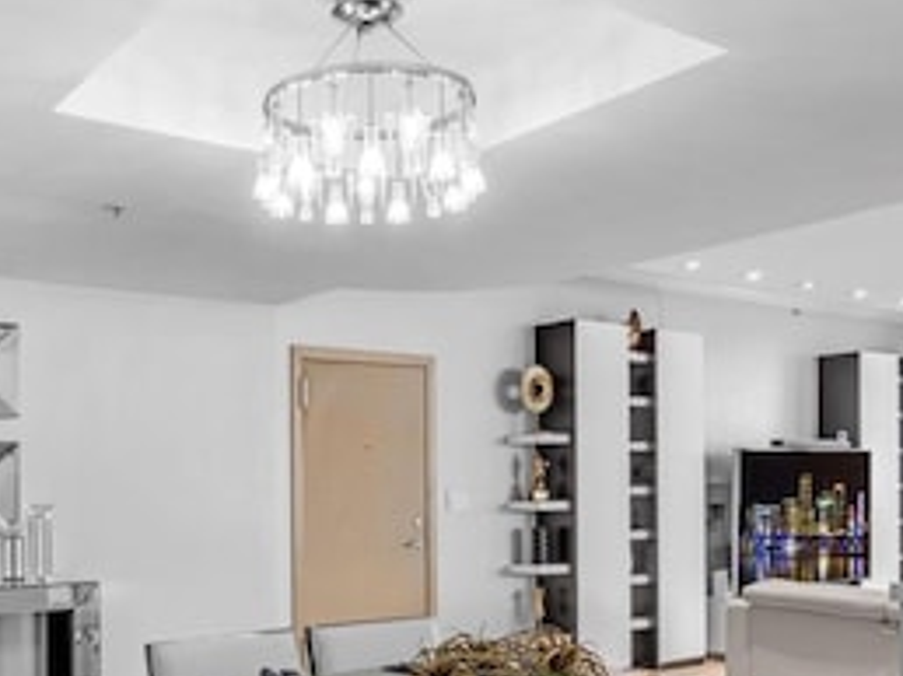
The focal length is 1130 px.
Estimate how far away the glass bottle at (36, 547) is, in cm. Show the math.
Edges: (38, 503), (38, 581)
Real span ~ 34.1 cm
Span in the image = 581 - 503 = 78 px
Distance from the camera = focal length * real span / span in the image = 1130 * 34.1 / 78 = 494.0 cm
